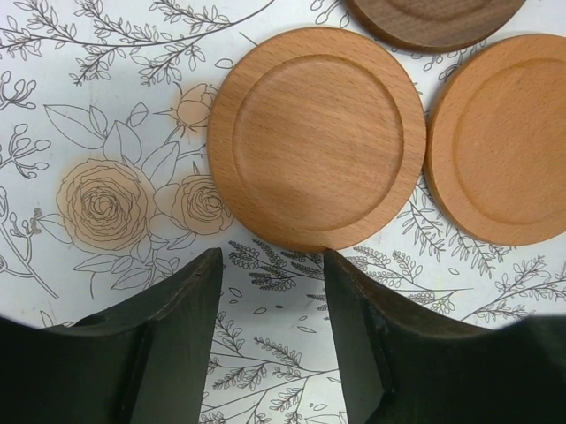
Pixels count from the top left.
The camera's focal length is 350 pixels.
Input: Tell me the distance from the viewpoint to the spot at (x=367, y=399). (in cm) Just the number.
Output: 8
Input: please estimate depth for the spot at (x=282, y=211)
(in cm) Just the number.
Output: 14
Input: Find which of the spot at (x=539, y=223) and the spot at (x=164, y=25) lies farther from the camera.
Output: spot at (x=539, y=223)
